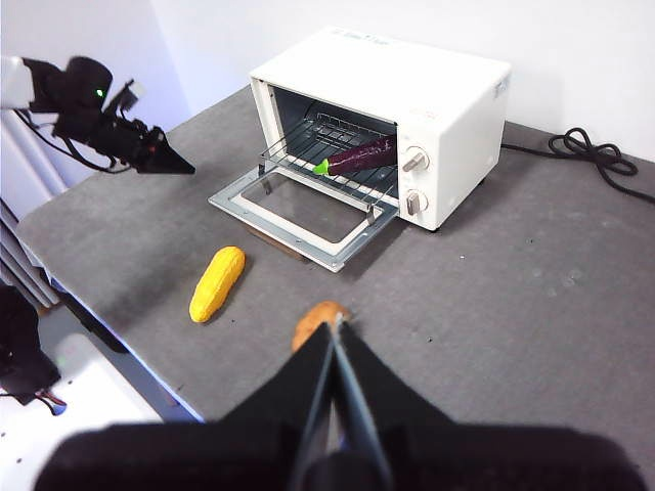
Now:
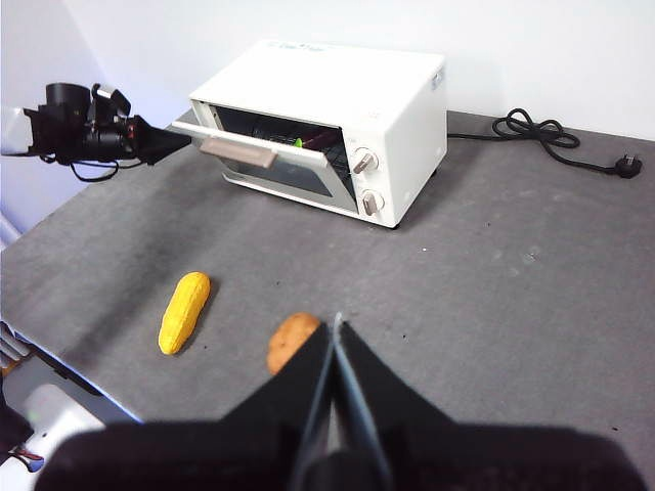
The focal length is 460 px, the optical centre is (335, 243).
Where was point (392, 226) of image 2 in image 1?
[432, 229]
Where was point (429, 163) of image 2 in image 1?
[478, 170]
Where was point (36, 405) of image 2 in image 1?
[65, 352]
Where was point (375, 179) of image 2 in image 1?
[422, 180]
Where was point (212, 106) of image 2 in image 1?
[270, 86]
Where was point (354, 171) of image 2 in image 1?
[403, 169]
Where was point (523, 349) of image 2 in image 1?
[551, 371]
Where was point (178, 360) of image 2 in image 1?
[205, 329]
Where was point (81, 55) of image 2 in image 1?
[146, 21]
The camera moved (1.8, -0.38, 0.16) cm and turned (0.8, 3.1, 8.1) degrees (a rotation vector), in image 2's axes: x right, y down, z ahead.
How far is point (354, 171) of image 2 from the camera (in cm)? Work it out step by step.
In image 1: (403, 169)
Lens distortion: small
Corrected for the turn = (403, 169) rotated by (-0.8, -3.1, -8.1) degrees = (367, 169)
Parallax in x = 367 − 354 = 13 px
Pixels from centre = 367 − 335 = 32 px
Depth = (focal length × move right − pixels from centre × move ahead) ÷ parallax = (460 × 1.8 − 32 × 0.16) ÷ 13 = (828 − 5.12) ÷ 13 = 822.88 ÷ 13 = 63.3 cm
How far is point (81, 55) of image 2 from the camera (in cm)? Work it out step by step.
In image 1: (146, 21)
Lens distortion: small
Corrected for the turn = (146, 21) rotated by (-0.8, -3.1, -8.1) degrees = (88, 54)
Parallax in x = 88 − 81 = 7 px, too small to triangulate
Estimated depth ≈ 147.6 cm
